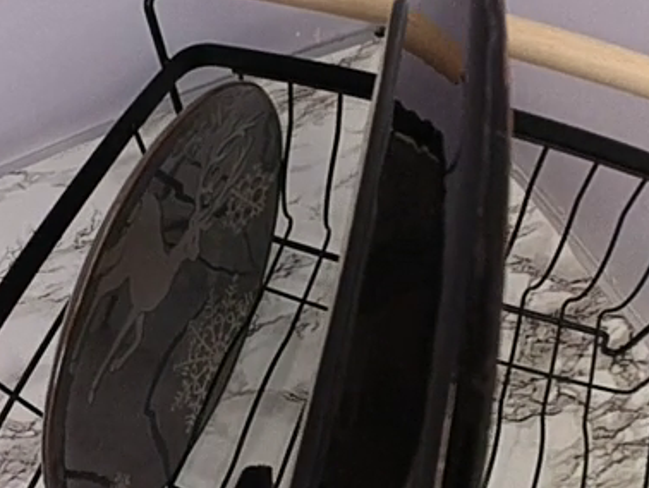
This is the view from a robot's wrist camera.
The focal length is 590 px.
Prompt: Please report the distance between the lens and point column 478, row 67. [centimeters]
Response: About 7.2 cm from the camera.

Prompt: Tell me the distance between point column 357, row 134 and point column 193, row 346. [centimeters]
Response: That's roughly 26.2 cm.

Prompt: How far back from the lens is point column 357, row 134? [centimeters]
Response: 46.1 cm.

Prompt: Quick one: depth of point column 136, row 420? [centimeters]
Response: Depth: 21.1 cm.

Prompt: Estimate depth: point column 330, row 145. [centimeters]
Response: Close to 45.5 cm.

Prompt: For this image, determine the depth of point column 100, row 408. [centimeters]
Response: Point column 100, row 408 sits about 18.2 cm away.

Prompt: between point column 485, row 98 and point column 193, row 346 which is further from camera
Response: The farther one is point column 193, row 346.

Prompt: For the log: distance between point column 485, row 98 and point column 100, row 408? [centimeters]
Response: Roughly 16.4 cm in a straight line.

